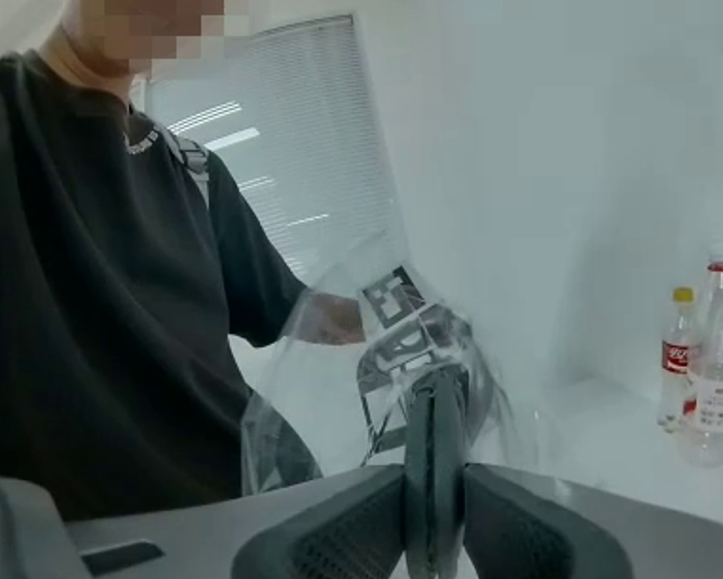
**Question:** Tell me: the point at column 556, row 297 or the point at column 431, row 217, which is nearer the camera?
(A) the point at column 431, row 217
(B) the point at column 556, row 297
**Answer:** (B) the point at column 556, row 297

**Question:** Is the point at column 344, row 69 less than 11 ft away from where the picture was taken?
(A) No
(B) Yes
**Answer:** (B) Yes

**Question:** Looking at this photo, what's the depth of the point at column 503, row 92?
(A) 2 ft
(B) 9 ft
(C) 4 ft
(D) 18 ft
**Answer:** (A) 2 ft

**Question:** Could you figure out which of the point at column 323, row 202 and the point at column 520, row 298 is farther away?
(A) the point at column 520, row 298
(B) the point at column 323, row 202
**Answer:** (B) the point at column 323, row 202

**Question:** Camera-to-point at column 342, row 105 range?
(A) 2 ft
(B) 5 ft
**Answer:** (B) 5 ft

**Question:** The point at column 344, row 69 from the point at column 503, row 92, distance?
(A) 4 ft
(B) 5 ft
**Answer:** (A) 4 ft

